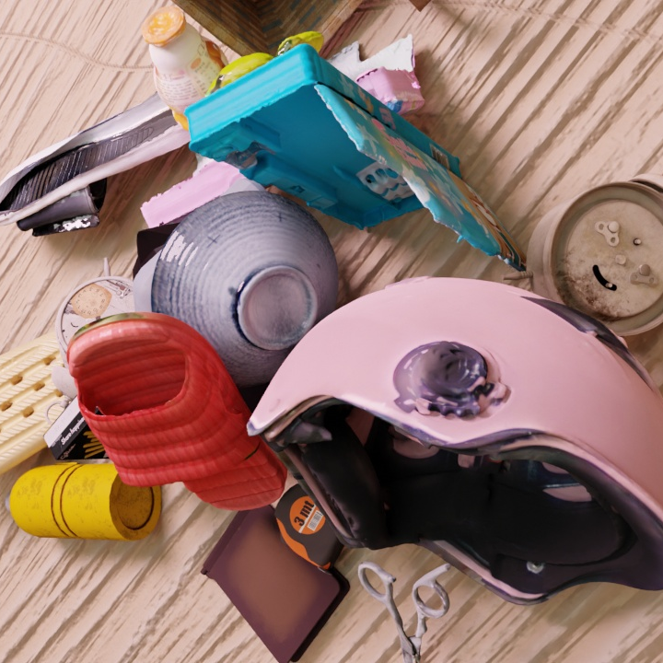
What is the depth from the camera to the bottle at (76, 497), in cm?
79.9
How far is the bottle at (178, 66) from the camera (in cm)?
68.4
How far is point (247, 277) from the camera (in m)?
0.522
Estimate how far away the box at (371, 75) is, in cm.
68.2
